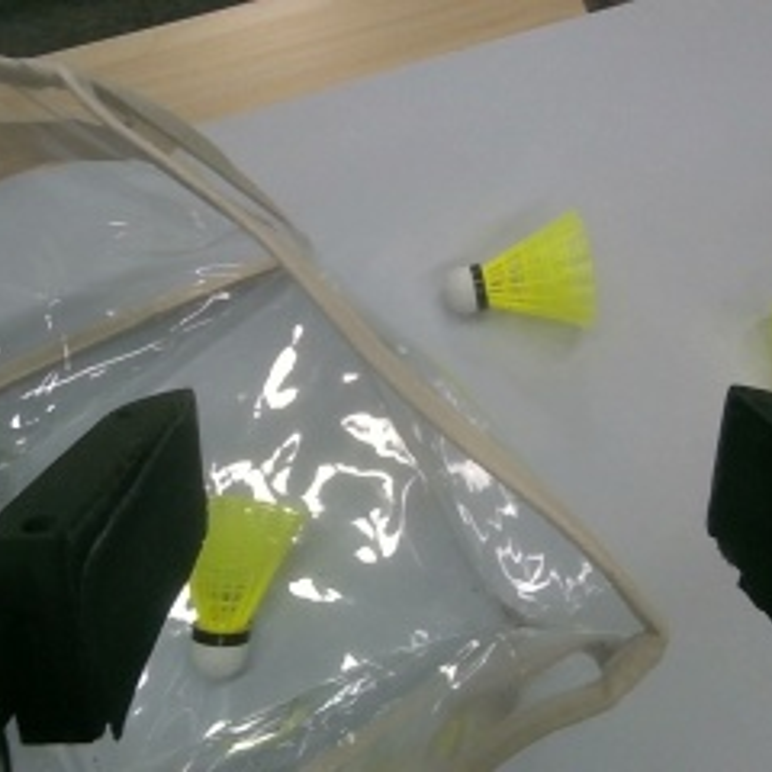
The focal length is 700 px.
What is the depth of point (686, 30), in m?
0.50
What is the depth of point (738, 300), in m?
0.43
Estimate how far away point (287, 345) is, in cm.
38.2
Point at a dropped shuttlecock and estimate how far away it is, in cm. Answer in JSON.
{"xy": [236, 570], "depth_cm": 31.7}
